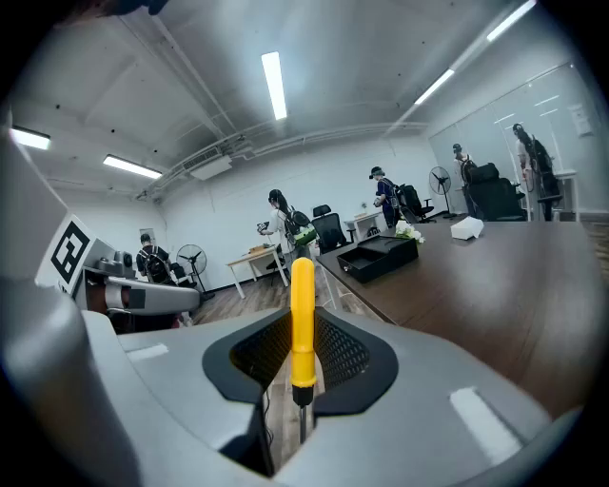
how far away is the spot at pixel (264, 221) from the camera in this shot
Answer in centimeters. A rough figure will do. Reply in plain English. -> The z-distance from the camera to the spot at pixel (264, 221) is 326 centimeters.
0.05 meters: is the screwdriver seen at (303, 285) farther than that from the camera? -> yes
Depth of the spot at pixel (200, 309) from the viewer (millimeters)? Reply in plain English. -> From the viewpoint of this photo, the spot at pixel (200, 309) is 2470 millimeters away.
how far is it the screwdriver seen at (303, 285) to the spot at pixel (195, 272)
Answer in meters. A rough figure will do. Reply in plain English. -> Between the screwdriver seen at (303, 285) and the spot at pixel (195, 272), the distance is 4.22 meters.
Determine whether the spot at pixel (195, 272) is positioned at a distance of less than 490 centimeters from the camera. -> yes
